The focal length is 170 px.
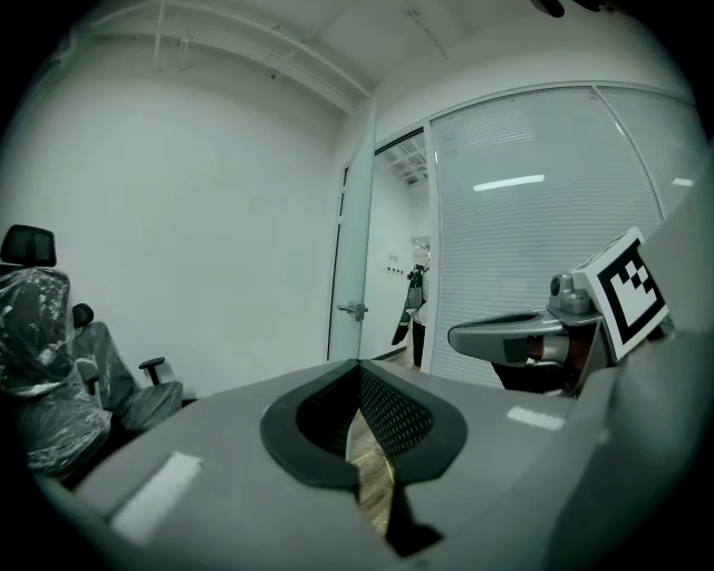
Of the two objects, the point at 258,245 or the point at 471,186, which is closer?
the point at 471,186

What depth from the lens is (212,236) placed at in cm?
90.9

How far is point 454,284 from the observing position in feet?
2.38

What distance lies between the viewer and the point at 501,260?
58.9 cm

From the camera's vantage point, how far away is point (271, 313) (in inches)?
47.40

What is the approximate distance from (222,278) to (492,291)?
154.4 centimetres

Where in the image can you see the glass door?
[354,212]

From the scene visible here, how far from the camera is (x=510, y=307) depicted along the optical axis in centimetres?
55.1

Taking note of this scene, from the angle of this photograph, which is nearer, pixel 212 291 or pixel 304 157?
pixel 212 291

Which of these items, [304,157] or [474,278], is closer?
[474,278]

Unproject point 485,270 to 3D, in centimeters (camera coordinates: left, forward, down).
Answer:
(-56.6, 63.4, -5.8)

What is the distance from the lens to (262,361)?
114.7cm

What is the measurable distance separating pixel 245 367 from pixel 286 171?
163.0cm

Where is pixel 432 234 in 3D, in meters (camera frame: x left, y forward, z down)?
(-0.388, 0.808, -0.253)

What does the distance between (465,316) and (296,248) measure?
1.27 metres

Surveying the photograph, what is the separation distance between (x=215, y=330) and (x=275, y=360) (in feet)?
1.68

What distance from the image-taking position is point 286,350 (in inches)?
50.32

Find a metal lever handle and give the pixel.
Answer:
(354, 311)

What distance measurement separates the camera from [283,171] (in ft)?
3.98
